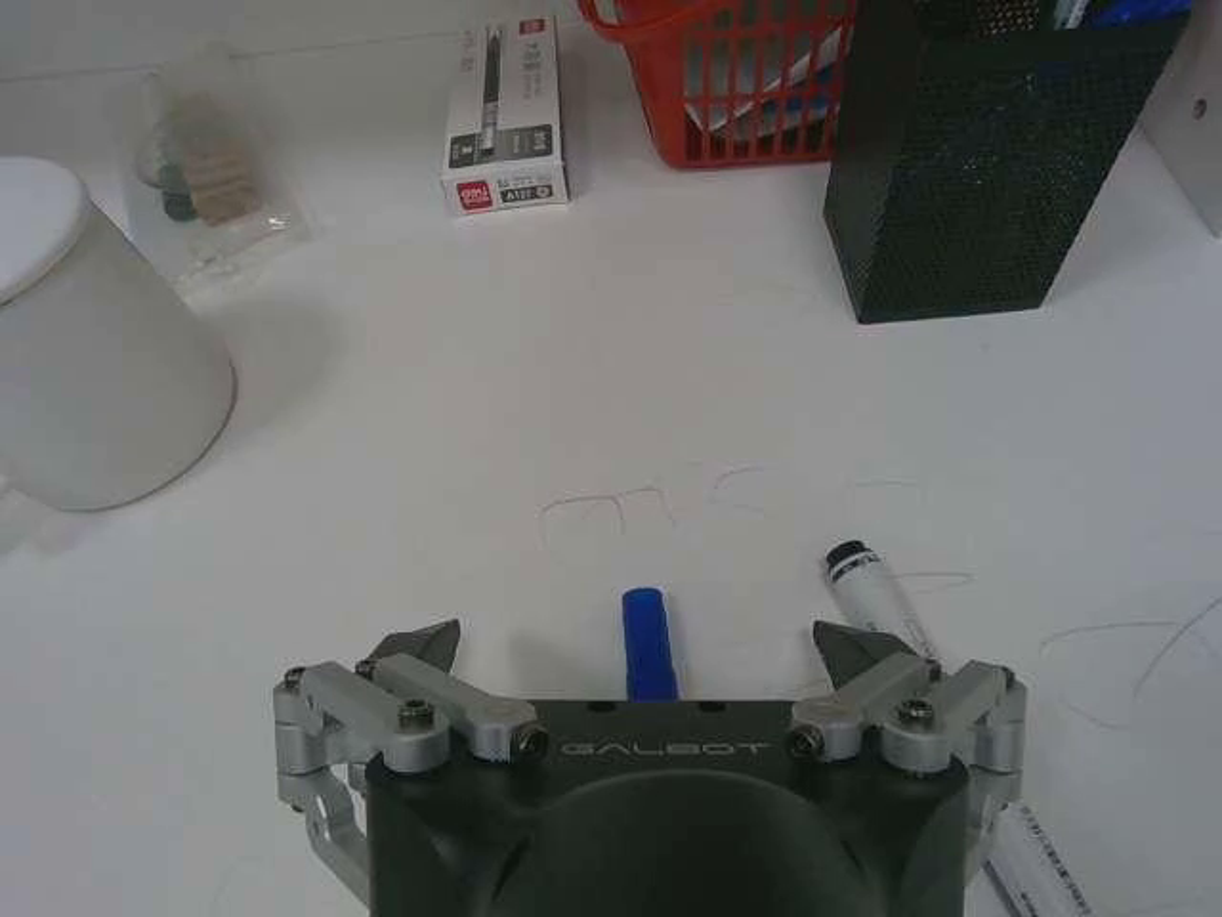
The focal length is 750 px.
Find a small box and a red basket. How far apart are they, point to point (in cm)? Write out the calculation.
Small box: at (503, 163), depth ≈ 34.4 cm
Red basket: at (739, 77), depth ≈ 31.3 cm
Offset in the image plane ≈ 10.6 cm
Depth offset = 34.4 - 31.3 = 3.1 cm
Total distance = √(offset in the image plane² + depth offset²) = √(10.6² + 3.1²) = 11.0 cm
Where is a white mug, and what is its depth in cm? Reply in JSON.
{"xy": [117, 381], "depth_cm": 25.4}
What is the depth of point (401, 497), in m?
0.275
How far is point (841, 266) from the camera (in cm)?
31.6
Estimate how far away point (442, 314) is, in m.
0.326
